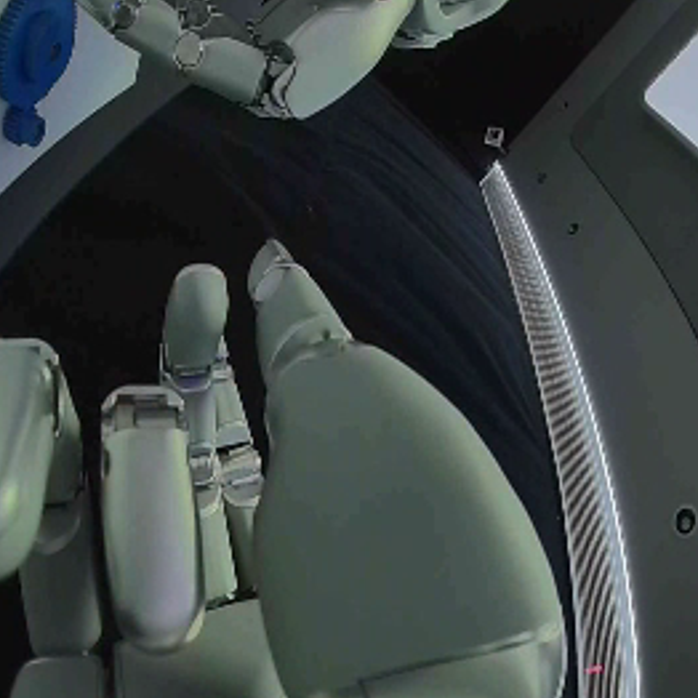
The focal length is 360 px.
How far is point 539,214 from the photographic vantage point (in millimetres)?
2404

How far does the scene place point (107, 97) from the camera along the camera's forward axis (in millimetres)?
234

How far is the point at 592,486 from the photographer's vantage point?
5.029 feet

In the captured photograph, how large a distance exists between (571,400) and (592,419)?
0.529ft

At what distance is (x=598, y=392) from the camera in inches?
66.11

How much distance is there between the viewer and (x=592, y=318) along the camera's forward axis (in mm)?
1833

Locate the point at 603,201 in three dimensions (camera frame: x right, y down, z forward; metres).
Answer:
(1.638, -0.770, 1.940)

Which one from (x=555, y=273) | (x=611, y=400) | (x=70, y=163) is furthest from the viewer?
(x=555, y=273)

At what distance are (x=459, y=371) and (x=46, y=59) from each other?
143.7 cm

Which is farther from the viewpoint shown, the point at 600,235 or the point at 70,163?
the point at 600,235

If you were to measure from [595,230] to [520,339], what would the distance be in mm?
756

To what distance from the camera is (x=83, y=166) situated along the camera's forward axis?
0.260m

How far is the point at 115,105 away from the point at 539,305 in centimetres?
242.3

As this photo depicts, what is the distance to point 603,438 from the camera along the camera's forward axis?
1.569m

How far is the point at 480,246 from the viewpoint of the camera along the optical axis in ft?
7.478

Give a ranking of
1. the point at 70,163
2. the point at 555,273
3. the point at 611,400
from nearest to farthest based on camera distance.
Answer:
the point at 70,163 < the point at 611,400 < the point at 555,273

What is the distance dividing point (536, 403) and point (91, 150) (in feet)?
6.977

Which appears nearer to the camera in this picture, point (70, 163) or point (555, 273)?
point (70, 163)

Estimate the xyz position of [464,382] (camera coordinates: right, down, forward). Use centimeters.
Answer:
(46.8, 10.2, 140.9)

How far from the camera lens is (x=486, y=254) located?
2282 millimetres

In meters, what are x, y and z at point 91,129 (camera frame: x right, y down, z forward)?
(-0.222, -0.165, 0.245)

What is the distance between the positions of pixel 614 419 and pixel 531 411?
0.444 metres
